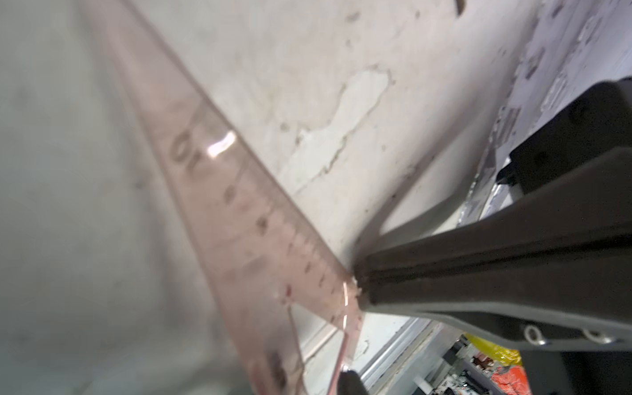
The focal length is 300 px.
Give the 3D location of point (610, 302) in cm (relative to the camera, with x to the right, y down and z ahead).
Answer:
(7.0, 2.4, 7.0)

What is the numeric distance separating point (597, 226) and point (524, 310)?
0.027 meters

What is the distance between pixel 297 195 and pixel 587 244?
2.99 inches

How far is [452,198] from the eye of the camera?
132mm

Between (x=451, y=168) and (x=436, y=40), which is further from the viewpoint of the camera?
(x=451, y=168)

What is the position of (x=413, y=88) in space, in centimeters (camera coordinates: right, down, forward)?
(2.2, -2.3, 6.9)

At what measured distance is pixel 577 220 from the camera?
78 millimetres

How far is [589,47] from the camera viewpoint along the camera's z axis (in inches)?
6.31

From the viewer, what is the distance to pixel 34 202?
3.1cm

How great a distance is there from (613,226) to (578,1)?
3.43 inches

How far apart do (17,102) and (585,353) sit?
0.506 feet

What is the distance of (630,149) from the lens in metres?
0.082

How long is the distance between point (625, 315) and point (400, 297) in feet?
0.166

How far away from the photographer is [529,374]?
11.6 cm

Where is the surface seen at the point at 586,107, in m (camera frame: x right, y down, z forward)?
(0.090, -0.028, 0.102)

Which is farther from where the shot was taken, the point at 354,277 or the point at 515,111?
the point at 515,111

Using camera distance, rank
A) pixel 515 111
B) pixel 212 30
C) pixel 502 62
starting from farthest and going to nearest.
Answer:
pixel 515 111
pixel 502 62
pixel 212 30

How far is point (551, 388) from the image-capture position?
10.7 cm

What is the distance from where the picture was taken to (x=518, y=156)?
13.3 centimetres

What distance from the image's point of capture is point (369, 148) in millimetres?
69

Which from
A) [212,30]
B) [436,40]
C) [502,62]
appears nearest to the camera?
[212,30]

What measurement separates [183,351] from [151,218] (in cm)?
3.3

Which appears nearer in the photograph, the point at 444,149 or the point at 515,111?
the point at 444,149
